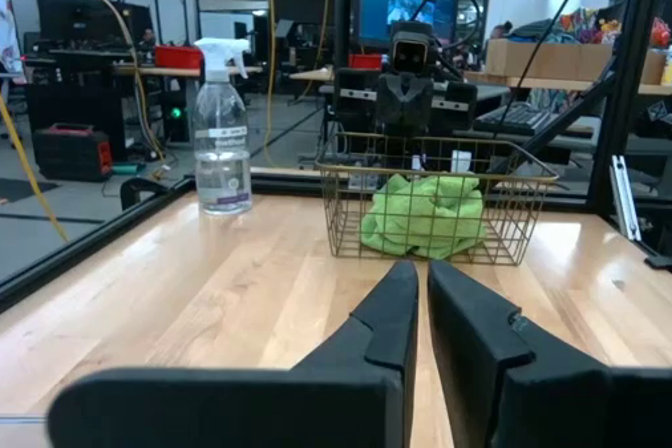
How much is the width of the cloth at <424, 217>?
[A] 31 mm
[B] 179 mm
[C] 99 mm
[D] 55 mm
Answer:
[C]
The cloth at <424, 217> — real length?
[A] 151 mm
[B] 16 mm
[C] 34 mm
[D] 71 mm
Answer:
[A]
